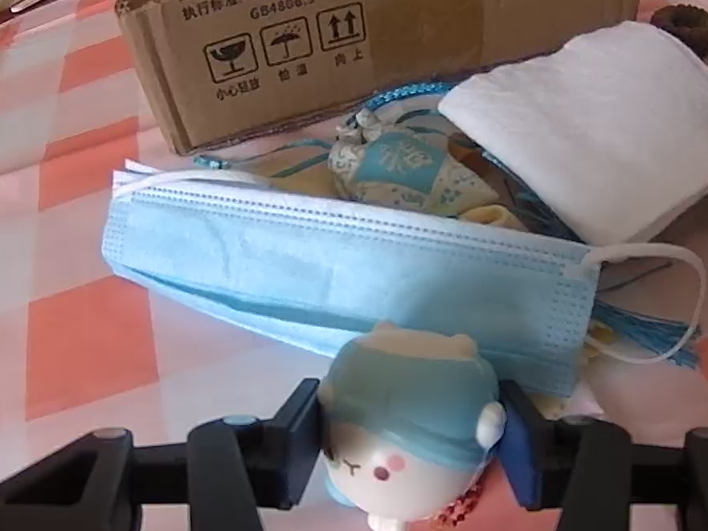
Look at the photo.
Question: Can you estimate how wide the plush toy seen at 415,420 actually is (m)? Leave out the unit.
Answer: 0.045

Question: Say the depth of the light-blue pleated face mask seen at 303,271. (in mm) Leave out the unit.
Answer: 186

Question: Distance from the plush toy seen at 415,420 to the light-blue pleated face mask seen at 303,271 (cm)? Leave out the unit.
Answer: 7.8

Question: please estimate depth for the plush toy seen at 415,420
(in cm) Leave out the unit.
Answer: 12.2

